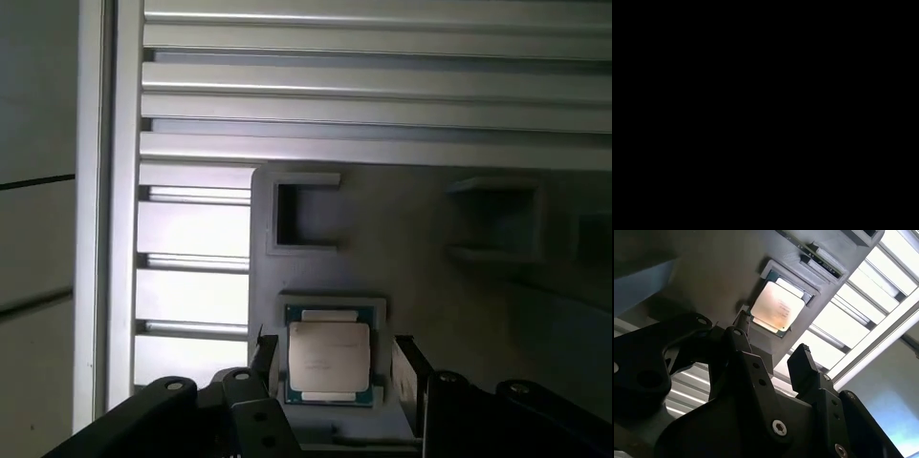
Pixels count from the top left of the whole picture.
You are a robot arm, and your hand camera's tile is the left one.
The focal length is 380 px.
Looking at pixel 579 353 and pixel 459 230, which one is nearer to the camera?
pixel 579 353

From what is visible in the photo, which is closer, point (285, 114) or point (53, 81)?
point (285, 114)

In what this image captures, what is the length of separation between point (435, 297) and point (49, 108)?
4.115ft

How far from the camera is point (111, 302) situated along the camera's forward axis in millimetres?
221

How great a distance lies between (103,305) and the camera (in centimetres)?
22.3

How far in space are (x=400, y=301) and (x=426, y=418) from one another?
11.0cm

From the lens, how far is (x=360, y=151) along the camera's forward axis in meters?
0.212

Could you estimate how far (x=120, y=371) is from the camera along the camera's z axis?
0.731 ft

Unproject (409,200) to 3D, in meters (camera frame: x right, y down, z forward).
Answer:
(0.056, -0.018, 0.208)

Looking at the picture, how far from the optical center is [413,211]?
20.8 centimetres

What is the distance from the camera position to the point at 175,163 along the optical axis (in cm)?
21.7

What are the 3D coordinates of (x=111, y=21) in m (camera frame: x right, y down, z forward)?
(-0.113, -0.123, 0.216)

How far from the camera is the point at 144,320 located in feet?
0.733

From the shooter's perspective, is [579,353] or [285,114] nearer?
[579,353]

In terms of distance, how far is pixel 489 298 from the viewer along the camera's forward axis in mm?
208

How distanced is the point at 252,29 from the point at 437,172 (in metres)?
0.132

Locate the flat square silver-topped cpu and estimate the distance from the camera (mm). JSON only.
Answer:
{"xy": [329, 358], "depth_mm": 197}

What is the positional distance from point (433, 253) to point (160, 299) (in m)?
0.158
